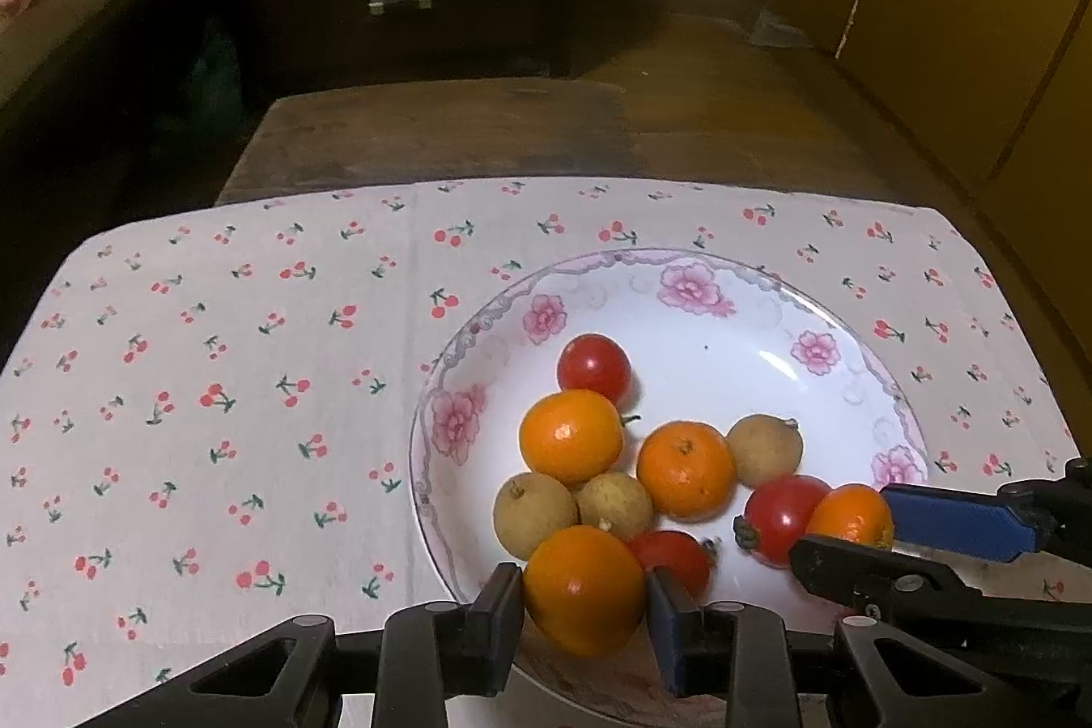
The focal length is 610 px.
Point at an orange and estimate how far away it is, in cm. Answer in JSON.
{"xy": [585, 586], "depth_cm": 14.3}
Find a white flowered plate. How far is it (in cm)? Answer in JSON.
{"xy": [720, 341], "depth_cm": 25.2}
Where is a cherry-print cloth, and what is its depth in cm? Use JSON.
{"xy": [185, 469], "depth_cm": 20.6}
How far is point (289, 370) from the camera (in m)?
0.237
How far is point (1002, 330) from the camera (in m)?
0.295
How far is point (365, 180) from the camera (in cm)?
32.3
